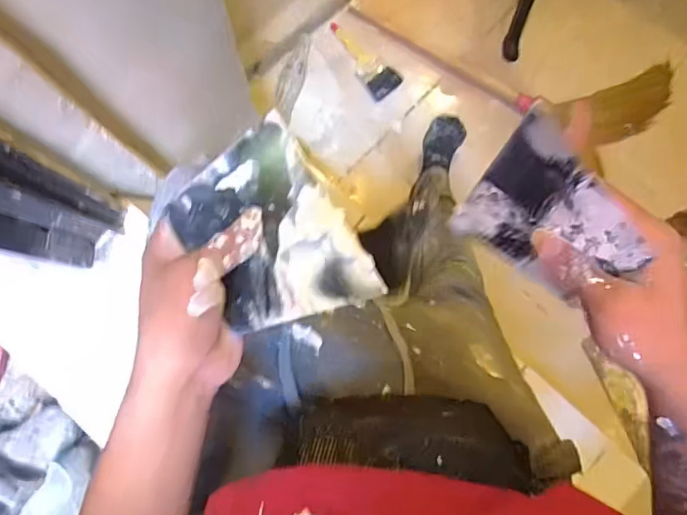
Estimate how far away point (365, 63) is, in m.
1.163
